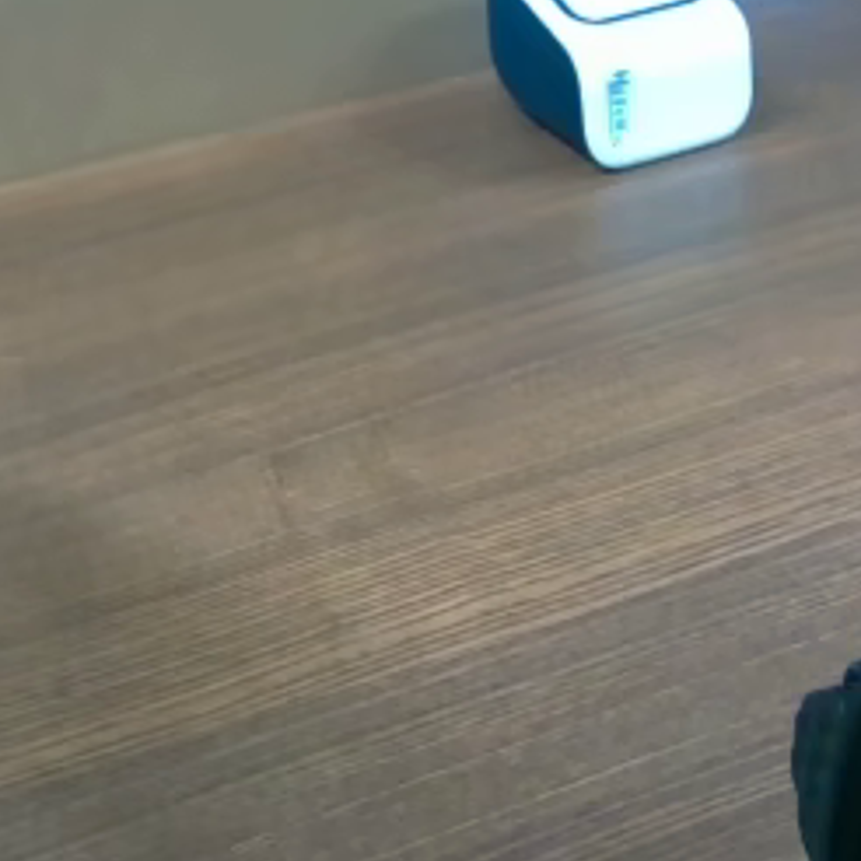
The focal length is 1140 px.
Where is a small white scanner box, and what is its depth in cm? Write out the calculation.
Position in the image: (617, 29)
Edge pixels: (494, 64), (732, 5)
Size in pixels = sqrt((732 - 494)**2 + (64 - 5)**2) = 245 px
Actual size ~ 11.6 cm
Depth = focal length * actual size / size in pixels = 1140 * 11.6 / 245 = 54.0 cm
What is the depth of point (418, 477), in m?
0.365
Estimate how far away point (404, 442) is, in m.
0.381
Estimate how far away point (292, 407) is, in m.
0.405
